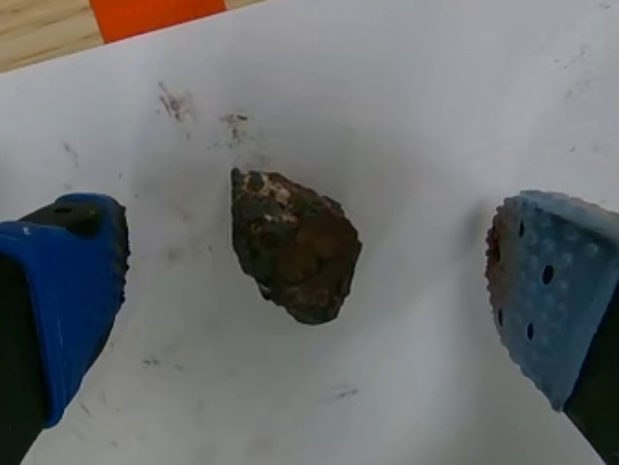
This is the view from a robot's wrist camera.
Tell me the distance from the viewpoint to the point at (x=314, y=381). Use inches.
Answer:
In camera coordinates, the point at (x=314, y=381) has a depth of 5.4 inches.
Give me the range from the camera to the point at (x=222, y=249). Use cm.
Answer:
The point at (x=222, y=249) lies at roughly 12.5 centimeters from the camera.
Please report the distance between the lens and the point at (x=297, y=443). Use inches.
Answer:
The point at (x=297, y=443) is at a depth of 5.6 inches.
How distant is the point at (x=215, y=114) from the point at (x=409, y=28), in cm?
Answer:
Between the point at (x=409, y=28) and the point at (x=215, y=114), the distance is 3.3 centimeters.
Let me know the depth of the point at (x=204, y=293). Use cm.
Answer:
The camera is separated from the point at (x=204, y=293) by 12.8 centimeters.
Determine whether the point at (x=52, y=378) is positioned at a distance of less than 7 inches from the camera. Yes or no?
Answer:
yes
